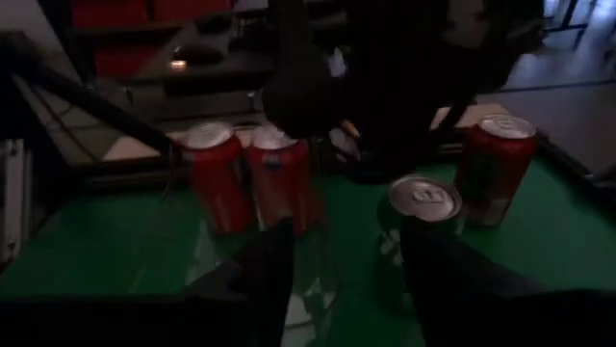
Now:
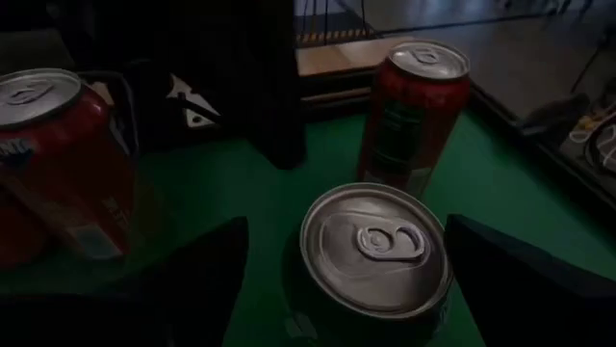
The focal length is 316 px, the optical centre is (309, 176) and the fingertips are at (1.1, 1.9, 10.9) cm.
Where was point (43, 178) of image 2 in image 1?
[279, 179]
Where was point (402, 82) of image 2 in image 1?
[487, 139]
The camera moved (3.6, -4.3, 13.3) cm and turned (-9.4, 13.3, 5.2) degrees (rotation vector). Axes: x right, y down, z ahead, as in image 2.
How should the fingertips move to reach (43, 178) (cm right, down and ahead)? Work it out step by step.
Match in image 1: (279, 179)
Lens distortion: small
Corrected for the turn = (279, 179) rotated by (9.4, -13.3, -5.2) degrees = (199, 132)
Parallax in x = 199 - 43 = 156 px
Pixels from centre = 199 - 309 = -110 px
Depth = (focal length * move right - pixels from centre * move ahead) / parallax = (316 * 3.6 - (-110) * 13.3) / 156 = (1137.6 - (-1463)) / 156 = 2600.6 / 156 = 16.7 cm
Right of the camera ≈ -14.3 cm
Down from the camera ≈ 0.1 cm
From the fingertips = (right, down, depth) - fingertips = (-14.3, 0.1, 16.7) - (1.1, 1.9, 10.9) = (-15.4, -1.8, 5.8) cm
If I closed now, would that point be between the fingertips? no
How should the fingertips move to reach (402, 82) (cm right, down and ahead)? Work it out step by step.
Match in image 1: (487, 139)
Lens distortion: small
Corrected for the turn = (487, 139) rotated by (9.4, -13.3, -5.2) degrees = (399, 79)
Parallax in x = 399 - 402 = -3 px, too small to triangulate
Estimated depth ≈ 20.7 cm
Right of the camera = (x - centre x) * depth / focal length = (402 - 309) * 20.7 / 316 = 6.1 cm
Down from the camera = (y - centre y) * depth / focal length = (82 - 176) * 20.7 / 316 = -6.2 cm
From the fingertips = (right, down, depth) - fingertips = (6.1, -6.2, 20.7) - (1.1, 1.9, 10.9) = (5.0, -8.1, 9.8) cm
If I closed now, would that point be between the fingertips? no
